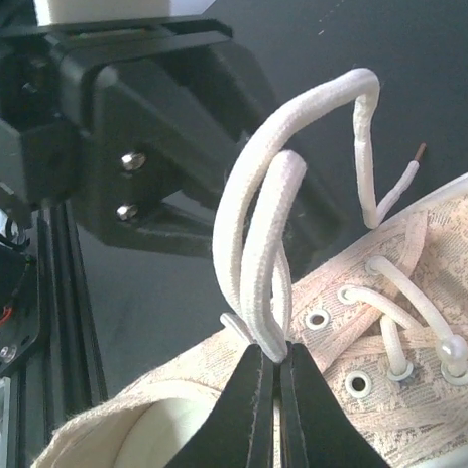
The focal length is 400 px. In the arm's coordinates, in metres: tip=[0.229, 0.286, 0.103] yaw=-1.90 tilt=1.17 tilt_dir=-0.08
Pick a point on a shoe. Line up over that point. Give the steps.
Shoe: pixel (445, 329)
Where the gripper would land: (393, 431)
Offset right in the image ~ 0.035 m
Offset up in the image ~ 0.017 m
Image right, in the arm's axes = (cos(yaw), sin(yaw)) = (cos(-1.90), sin(-1.90)) = (-0.323, -0.946)
Image up, in the arm's axes = (-sin(yaw), cos(yaw)) = (0.946, -0.323)
Move = offset right * image right + offset up * image up = 0.035 * (-0.323, -0.946) + 0.017 * (0.946, -0.323) = (0.005, -0.039) m
Target = tip + move = (0.229, 0.286) + (0.005, -0.039) = (0.234, 0.247) m
Length of the move = sqrt(0.005**2 + (-0.039)**2) = 0.039 m
Lined up before moving (within 0.02 m)? 0.039 >= 0.02, so no
